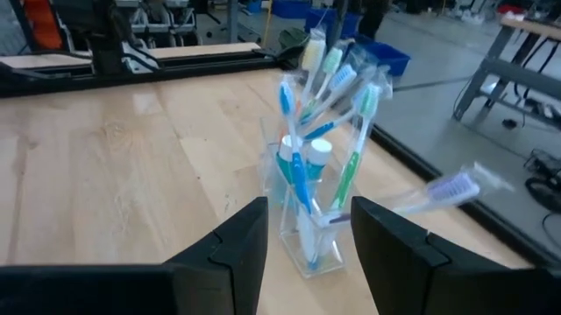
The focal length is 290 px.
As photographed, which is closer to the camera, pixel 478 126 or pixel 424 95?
pixel 478 126

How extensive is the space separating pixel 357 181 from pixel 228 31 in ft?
7.996

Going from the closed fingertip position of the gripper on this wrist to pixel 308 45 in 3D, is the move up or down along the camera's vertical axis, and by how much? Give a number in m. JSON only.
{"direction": "up", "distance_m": 0.128}

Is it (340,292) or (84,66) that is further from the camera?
(84,66)

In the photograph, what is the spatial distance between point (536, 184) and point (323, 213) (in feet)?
7.385

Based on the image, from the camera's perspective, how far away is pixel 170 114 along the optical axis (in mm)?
487

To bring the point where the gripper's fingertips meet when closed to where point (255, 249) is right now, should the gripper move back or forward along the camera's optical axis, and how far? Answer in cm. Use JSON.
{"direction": "back", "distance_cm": 3.1}

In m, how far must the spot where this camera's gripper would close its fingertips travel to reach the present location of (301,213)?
0.169

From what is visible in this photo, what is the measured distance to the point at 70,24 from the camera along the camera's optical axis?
455 mm

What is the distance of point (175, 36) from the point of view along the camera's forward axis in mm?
1993

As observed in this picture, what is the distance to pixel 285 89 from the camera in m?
0.247

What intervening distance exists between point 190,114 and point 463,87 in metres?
3.372

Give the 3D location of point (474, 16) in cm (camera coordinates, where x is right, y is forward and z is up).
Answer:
(361.3, 525.0, 267.5)

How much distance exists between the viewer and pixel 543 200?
1714mm

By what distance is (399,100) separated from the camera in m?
2.639

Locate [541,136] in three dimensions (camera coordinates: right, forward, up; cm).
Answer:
(218.1, 235.6, 18.2)

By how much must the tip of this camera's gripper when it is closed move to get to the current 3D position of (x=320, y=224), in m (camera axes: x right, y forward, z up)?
(0.026, 0.158, -0.044)

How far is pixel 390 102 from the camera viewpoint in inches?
101.37

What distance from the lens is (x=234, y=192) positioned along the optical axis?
36.5 centimetres

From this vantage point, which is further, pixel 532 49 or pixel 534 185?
pixel 532 49

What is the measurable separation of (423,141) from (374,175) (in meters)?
1.935

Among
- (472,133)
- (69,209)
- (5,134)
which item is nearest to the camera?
(69,209)

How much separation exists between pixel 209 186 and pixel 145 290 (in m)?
0.341

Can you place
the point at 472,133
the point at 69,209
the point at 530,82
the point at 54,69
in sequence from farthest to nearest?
the point at 472,133 > the point at 530,82 > the point at 54,69 > the point at 69,209

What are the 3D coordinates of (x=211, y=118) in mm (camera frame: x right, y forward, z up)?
(-122, 491, 70)

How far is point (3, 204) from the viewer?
0.309 meters

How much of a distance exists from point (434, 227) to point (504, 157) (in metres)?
2.243
